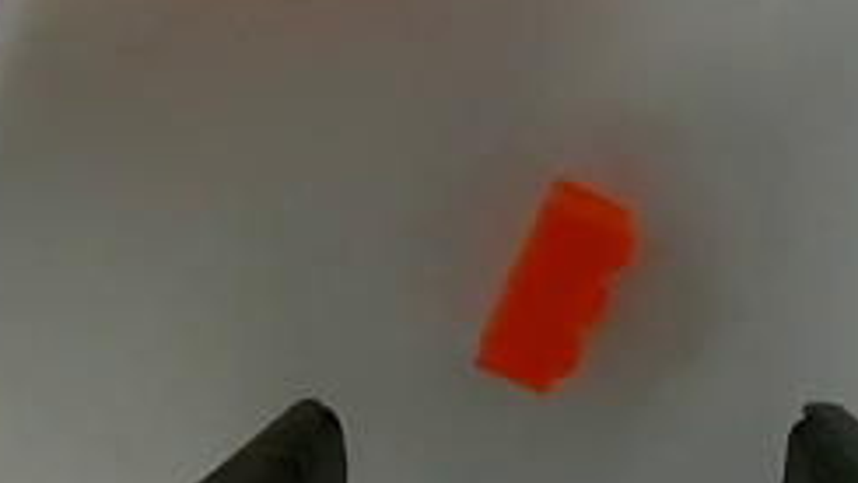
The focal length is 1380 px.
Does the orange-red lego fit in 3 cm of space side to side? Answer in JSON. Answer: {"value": true}
